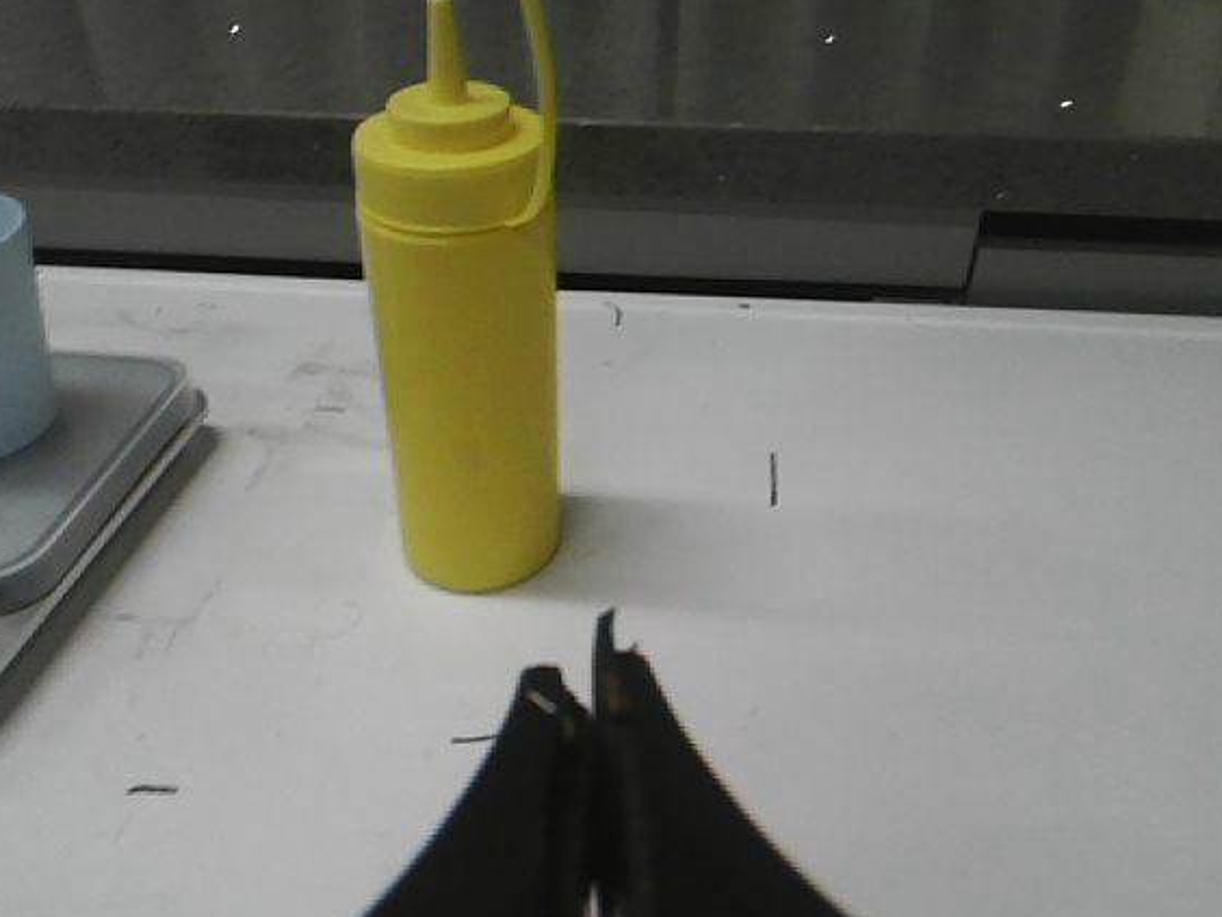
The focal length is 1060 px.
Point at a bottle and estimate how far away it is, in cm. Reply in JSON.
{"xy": [456, 161], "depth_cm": 30.8}
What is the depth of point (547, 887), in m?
0.07
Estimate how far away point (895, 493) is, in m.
0.45
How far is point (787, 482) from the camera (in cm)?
45.4
